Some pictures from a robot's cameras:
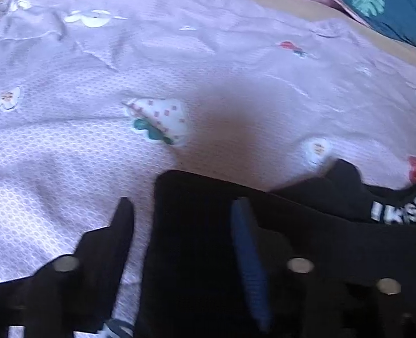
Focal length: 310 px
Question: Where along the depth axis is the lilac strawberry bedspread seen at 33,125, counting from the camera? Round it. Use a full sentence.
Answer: In this image, the depth of the lilac strawberry bedspread seen at 33,125 is roughly 8 inches.

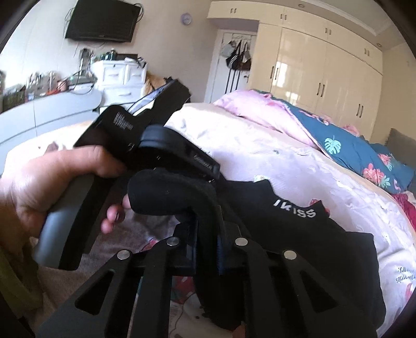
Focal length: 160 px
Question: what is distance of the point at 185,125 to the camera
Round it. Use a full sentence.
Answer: The z-distance from the camera to the point at 185,125 is 22 inches.

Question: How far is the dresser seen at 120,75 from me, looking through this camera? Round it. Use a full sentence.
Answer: The distance between the lens and the dresser seen at 120,75 is 44 inches.

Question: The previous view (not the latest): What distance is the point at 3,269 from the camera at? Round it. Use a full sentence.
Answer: The distance between the lens and the point at 3,269 is 6 inches.

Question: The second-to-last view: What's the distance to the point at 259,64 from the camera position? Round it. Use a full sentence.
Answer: The distance between the lens and the point at 259,64 is 15 inches.

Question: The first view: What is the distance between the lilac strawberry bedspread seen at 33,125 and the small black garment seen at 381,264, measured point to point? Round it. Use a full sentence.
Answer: From the lilac strawberry bedspread seen at 33,125 to the small black garment seen at 381,264 it is 12 inches.

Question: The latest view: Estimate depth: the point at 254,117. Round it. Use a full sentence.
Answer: Looking through the camera, the point at 254,117 is about 42 inches away.

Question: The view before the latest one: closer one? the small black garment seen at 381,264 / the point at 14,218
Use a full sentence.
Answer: For the small black garment seen at 381,264 versus the point at 14,218, closer to the camera is the point at 14,218.

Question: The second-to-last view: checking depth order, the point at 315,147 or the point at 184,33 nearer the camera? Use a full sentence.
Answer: Measured from the camera, the closer of the point at 315,147 and the point at 184,33 is the point at 315,147.

